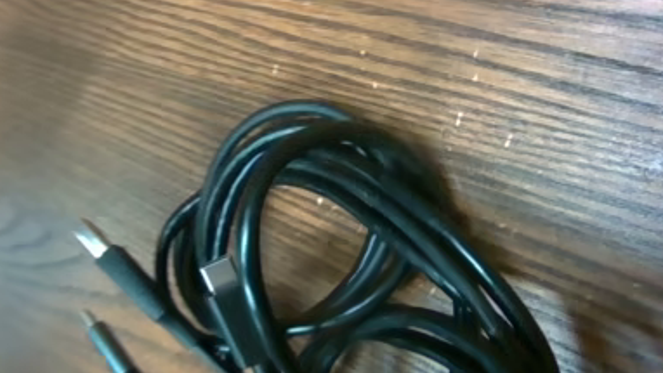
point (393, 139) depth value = 0.147 meters
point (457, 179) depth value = 0.143 meters
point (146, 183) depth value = 0.214 meters
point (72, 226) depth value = 0.250 meters
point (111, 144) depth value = 0.223 meters
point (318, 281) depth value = 0.171 meters
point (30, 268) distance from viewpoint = 0.282 meters
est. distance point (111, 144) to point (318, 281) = 0.110 meters
